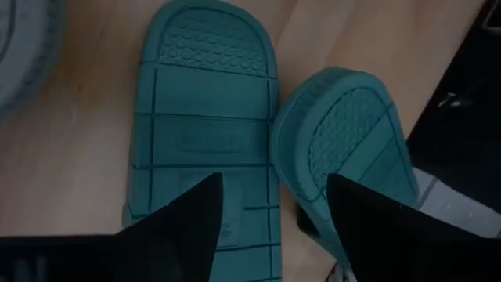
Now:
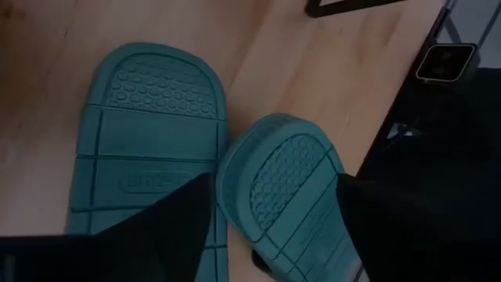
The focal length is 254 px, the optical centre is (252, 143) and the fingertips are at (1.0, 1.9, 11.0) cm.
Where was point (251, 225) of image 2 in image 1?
[309, 183]
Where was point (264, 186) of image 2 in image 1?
[322, 142]
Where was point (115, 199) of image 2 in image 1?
[173, 157]
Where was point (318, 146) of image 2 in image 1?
[378, 100]
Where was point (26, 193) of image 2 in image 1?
[90, 152]
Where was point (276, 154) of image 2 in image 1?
[335, 109]
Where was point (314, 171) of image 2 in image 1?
[373, 129]
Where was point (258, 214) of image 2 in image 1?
[316, 171]
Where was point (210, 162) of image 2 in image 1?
[263, 121]
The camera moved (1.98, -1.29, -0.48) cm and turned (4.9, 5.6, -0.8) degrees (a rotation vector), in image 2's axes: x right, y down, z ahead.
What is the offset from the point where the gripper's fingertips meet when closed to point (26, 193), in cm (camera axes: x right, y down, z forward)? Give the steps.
In image 1: (90, 152)
Lens distortion: small
With the camera's turn undone = (90, 152) rotated by (-4.9, -5.6, 0.8) degrees = (51, 173)
Parallax in x = 51 - 26 = 25 px
Pixels from centre = 51 - 252 = -201 px
Depth = (focal length * move right - pixels from centre * move ahead) / parallax = (254 * 1.98 - (-201) * (-0.48)) / 25 = (502.92 - 96.48) / 25 = 406.44 / 25 = 16.3 cm
Right of the camera: about -14.7 cm
Down from the camera: about 3.2 cm
From the fingertips = (right, down, depth) - fingertips = (-14.7, 3.2, 16.3) - (1.0, 1.9, 11.0) = (-15.7, 1.3, 5.3) cm
Between the fingers? no
